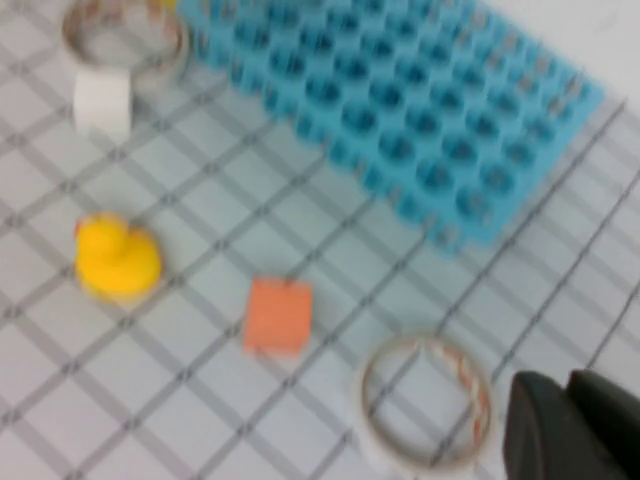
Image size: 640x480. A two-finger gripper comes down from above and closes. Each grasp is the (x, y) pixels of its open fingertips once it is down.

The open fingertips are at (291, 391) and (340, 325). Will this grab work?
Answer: No

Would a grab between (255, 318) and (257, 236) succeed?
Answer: No

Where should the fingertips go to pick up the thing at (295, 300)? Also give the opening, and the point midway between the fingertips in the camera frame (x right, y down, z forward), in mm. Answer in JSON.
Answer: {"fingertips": [[225, 317], [318, 329]], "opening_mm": 59, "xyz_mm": [-24, 48, 374]}

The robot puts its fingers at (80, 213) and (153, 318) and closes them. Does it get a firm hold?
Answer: Yes

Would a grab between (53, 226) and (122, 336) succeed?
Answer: No

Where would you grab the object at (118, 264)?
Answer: [[58, 269], [178, 258]]

